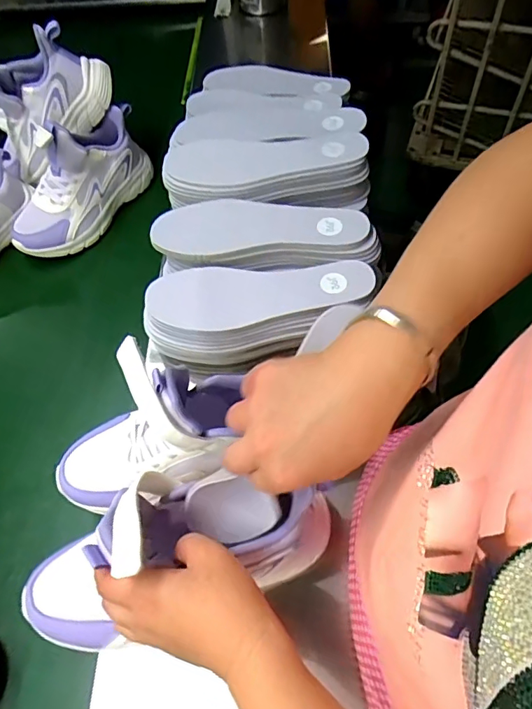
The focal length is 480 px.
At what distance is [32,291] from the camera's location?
647mm

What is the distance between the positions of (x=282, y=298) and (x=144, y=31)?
105.3 cm

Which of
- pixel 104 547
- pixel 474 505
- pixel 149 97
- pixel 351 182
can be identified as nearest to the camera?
pixel 474 505

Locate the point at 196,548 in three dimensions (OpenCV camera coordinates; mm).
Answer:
(-45, 124, 308)

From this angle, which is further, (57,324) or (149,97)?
(149,97)

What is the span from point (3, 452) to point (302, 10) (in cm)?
99.4

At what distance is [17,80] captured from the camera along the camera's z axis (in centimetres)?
65.3

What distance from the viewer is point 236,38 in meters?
1.010

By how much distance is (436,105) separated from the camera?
5.179 ft

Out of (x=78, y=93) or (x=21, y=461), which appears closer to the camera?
(x=21, y=461)

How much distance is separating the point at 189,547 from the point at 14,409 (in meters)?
0.336

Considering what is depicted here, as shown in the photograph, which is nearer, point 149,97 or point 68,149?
point 68,149

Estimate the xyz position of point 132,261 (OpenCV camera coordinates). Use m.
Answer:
(-0.186, -0.130, 0.672)

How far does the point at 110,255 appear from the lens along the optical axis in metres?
0.680

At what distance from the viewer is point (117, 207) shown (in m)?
0.699

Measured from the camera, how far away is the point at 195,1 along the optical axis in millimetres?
1033

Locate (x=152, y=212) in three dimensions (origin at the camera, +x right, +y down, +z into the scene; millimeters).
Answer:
(-167, -208, 708)

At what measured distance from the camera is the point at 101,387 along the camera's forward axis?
54.8cm

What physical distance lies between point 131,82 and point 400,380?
4.610ft

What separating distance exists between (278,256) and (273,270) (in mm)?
16

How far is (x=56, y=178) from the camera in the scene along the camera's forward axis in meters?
0.637

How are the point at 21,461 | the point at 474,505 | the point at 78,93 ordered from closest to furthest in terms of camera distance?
1. the point at 474,505
2. the point at 21,461
3. the point at 78,93

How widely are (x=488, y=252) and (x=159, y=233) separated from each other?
351mm
